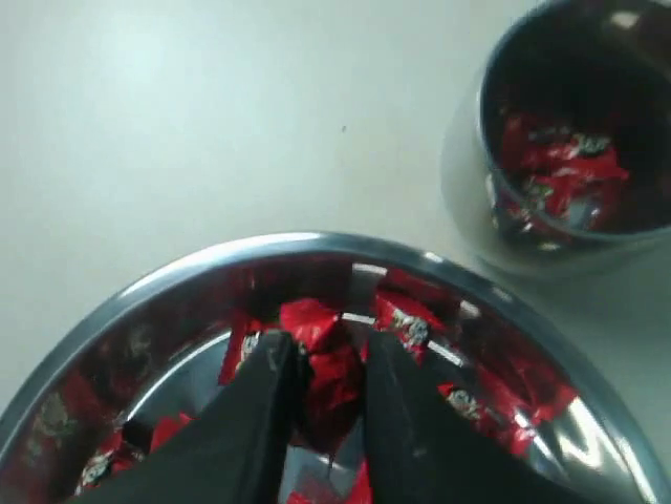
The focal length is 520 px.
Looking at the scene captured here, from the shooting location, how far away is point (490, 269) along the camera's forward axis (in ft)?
0.659

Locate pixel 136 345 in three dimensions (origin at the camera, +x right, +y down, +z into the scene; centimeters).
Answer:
(-7.2, 4.2, 18.9)

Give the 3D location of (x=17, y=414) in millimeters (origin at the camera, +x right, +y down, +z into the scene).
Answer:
(-104, 60, 172)

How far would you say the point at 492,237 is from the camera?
0.166 metres

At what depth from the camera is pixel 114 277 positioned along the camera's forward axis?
21.9cm

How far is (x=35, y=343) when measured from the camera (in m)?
0.219

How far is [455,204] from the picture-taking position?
0.184 meters

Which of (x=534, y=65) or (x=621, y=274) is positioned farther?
(x=621, y=274)

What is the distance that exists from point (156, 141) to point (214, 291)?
0.265ft

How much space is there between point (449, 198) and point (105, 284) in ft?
0.478

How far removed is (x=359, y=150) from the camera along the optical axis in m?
0.214

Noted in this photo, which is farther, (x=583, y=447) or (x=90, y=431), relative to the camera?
(x=90, y=431)

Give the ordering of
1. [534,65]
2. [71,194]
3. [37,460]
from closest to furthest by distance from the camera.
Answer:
1. [534,65]
2. [37,460]
3. [71,194]

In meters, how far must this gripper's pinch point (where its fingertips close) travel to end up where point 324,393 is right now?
0.029

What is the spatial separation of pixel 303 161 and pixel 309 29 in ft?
0.194

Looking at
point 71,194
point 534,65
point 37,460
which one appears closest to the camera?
point 534,65

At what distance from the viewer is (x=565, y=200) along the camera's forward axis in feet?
0.585

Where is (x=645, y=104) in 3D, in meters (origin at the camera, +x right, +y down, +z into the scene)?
(0.092, -0.037, 0.154)

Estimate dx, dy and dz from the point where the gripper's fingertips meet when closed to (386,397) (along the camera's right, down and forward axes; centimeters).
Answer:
(0.9, -0.5, -3.8)

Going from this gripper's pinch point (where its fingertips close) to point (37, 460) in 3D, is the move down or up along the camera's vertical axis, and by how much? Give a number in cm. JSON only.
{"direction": "down", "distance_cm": 4.8}

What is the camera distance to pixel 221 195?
8.60 inches

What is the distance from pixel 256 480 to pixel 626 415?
0.135 m

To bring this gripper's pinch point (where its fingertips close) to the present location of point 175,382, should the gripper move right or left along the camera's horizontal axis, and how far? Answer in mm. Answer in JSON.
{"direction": "left", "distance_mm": 61}

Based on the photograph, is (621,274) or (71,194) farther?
(71,194)

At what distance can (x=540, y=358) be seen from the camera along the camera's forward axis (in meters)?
0.164

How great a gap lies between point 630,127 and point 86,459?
22.0 centimetres

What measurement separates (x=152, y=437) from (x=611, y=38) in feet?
0.664
